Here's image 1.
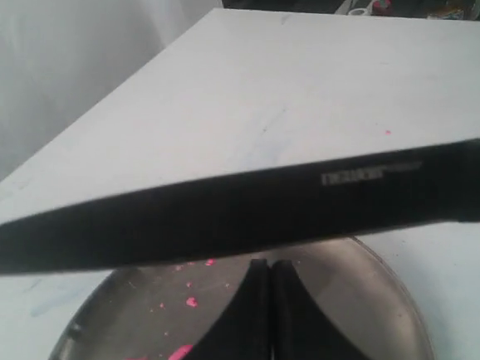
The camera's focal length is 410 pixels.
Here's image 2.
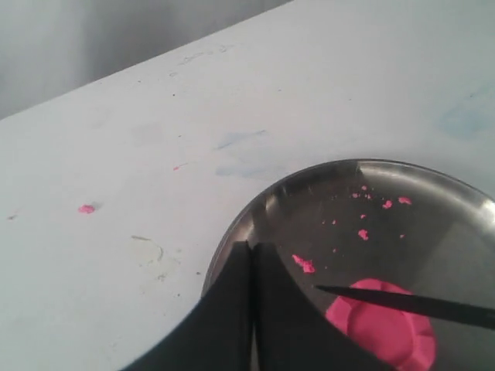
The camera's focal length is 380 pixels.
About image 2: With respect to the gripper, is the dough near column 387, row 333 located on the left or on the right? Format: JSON {"result": "right"}
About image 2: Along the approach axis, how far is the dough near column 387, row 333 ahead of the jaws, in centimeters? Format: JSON {"result_cm": 8}
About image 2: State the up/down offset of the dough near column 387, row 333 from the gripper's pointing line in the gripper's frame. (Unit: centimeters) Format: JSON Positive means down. {"down_cm": 10}
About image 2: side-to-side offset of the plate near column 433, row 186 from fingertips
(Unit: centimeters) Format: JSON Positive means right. {"right_cm": 15}
